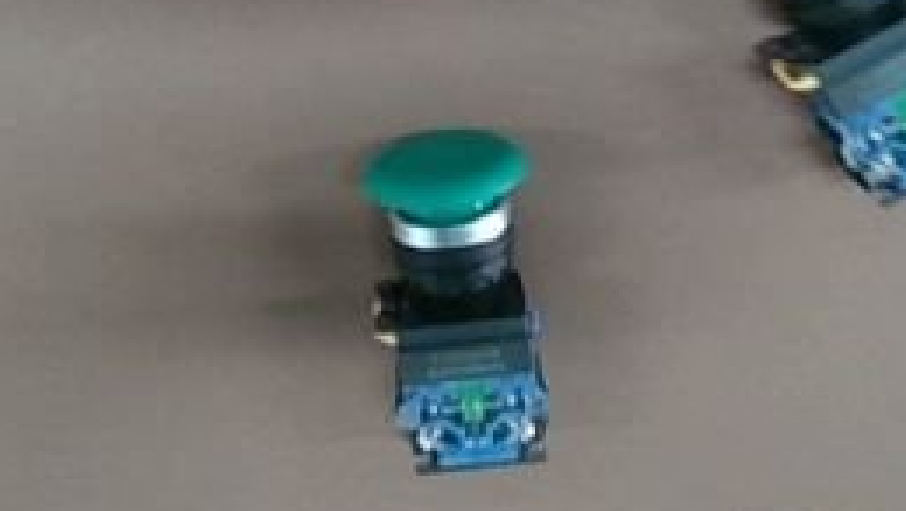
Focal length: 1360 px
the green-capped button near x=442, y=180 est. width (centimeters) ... 3.8
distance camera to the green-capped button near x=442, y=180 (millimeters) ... 321
